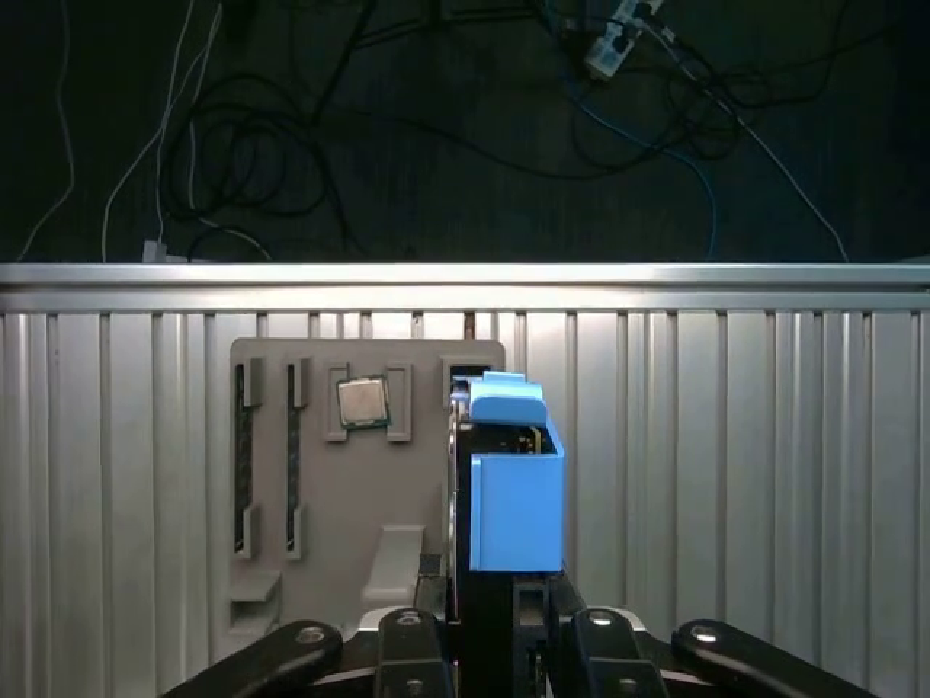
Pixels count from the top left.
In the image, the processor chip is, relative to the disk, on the left.
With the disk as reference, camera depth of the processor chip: farther.
